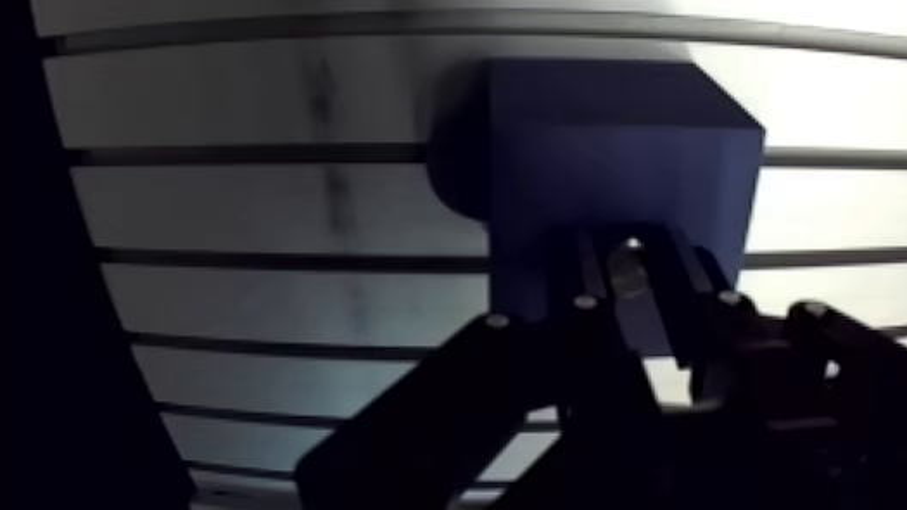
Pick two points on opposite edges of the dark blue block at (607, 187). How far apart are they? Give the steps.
Physical size ≈ 7.3 cm
Opposite edges: (491, 189), (753, 186)
Size in the image = √((753 − 491)² + (189 − 186)²) = 262 px
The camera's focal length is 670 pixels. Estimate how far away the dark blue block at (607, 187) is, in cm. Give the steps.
Distance = focal length × physical size / size in the image = 670 × 7.3 / 262 = 18.7 cm
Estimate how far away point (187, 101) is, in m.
0.23
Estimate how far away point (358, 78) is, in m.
0.23
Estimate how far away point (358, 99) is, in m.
0.23
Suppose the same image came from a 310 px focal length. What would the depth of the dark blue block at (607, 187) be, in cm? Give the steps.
Distance = focal length × physical size / size in the image = 310 × 7.3 / 262 = 8.6 cm
